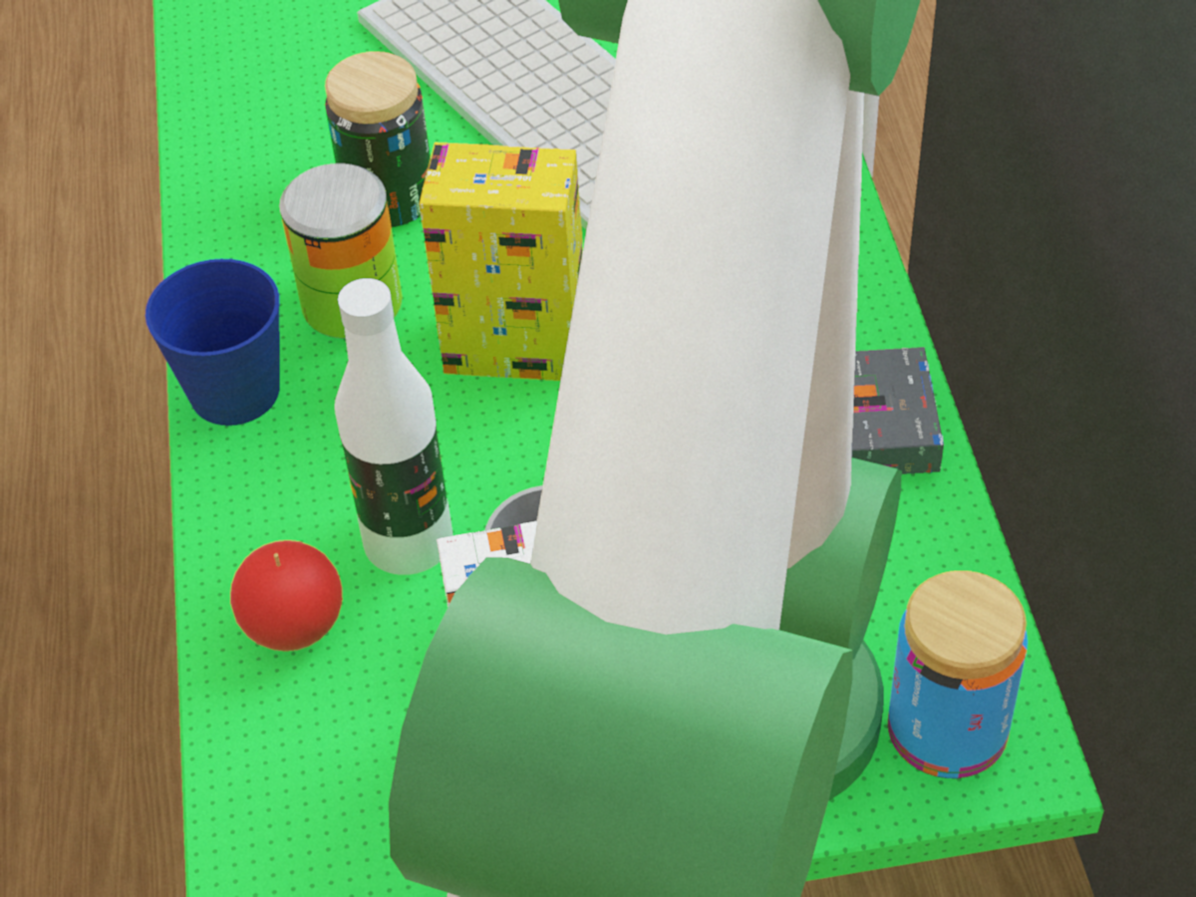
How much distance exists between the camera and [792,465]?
0.679 meters

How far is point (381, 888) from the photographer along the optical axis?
1.215 metres

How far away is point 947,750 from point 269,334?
52.9cm

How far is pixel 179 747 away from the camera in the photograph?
6.649 ft

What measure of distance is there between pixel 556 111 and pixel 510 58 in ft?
0.250

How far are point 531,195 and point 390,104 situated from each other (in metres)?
0.191

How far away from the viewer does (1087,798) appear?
1.234 meters

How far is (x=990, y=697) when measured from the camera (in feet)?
3.858

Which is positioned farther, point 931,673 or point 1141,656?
point 1141,656

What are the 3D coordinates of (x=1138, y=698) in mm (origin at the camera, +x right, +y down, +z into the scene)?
(437, 202, 1671)

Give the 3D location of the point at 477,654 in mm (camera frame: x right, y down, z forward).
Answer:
(-36, 62, 625)

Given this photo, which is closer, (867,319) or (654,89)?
(654,89)

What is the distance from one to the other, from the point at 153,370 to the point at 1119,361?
1182mm

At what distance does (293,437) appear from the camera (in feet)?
4.733

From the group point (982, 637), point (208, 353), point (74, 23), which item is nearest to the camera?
point (982, 637)

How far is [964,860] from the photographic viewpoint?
75.36 inches

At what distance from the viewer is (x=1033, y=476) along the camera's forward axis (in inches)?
73.95
